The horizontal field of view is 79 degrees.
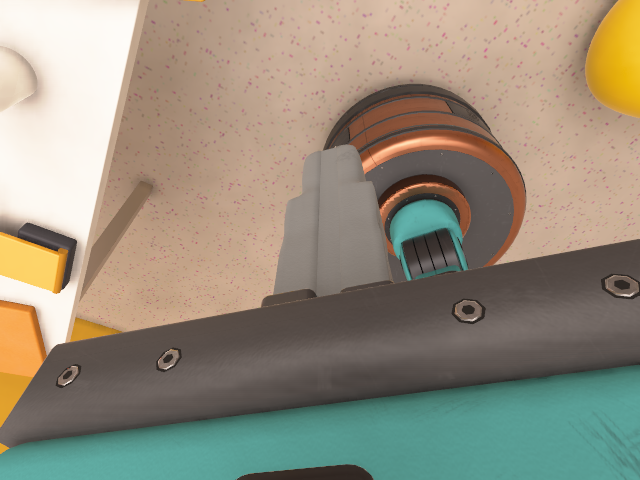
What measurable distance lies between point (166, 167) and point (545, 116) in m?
1.403

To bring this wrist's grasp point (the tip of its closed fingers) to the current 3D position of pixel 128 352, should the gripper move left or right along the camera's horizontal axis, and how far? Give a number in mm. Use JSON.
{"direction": "left", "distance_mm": 41}

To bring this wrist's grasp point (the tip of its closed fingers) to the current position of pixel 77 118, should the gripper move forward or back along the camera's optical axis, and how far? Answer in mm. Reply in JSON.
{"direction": "forward", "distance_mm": 436}

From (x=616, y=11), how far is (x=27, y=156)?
1386 mm

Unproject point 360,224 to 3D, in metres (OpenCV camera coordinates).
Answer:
(0.011, -0.004, 0.103)

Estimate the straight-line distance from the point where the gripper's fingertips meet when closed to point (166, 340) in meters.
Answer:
0.097

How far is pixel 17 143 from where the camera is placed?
61.4 cm

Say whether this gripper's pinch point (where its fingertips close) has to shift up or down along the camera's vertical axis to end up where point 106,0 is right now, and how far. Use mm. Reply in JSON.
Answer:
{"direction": "up", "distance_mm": 273}

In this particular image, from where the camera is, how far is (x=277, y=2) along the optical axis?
3.803ft

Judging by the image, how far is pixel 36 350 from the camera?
929 mm

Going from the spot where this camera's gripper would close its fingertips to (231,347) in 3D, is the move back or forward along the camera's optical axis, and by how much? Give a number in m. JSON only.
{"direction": "back", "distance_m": 0.084}

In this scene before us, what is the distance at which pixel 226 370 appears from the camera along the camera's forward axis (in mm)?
62

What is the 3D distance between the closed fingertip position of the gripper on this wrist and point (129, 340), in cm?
9.8

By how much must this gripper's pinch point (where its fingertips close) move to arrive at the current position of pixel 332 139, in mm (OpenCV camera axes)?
(35, -302, 1121)

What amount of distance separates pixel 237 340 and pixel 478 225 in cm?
115.3

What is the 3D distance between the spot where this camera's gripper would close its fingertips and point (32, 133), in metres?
0.654

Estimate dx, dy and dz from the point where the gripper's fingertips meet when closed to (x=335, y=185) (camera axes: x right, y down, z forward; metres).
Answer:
(-0.001, 0.009, -0.028)

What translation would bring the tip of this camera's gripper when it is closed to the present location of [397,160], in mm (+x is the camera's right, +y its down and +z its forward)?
(192, -176, 844)

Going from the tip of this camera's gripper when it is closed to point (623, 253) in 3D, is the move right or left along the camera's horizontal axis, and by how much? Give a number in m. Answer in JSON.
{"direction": "right", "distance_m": 0.039}

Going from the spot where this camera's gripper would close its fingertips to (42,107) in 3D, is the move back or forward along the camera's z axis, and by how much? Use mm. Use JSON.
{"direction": "forward", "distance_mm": 426}
